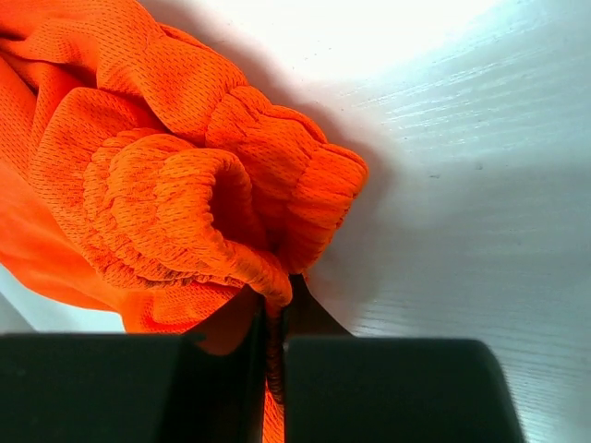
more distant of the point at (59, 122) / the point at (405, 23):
point at (59, 122)
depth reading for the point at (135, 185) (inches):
4.2
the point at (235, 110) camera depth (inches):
4.2
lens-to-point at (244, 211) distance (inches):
4.5
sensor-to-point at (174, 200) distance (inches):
4.0
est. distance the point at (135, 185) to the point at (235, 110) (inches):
1.5
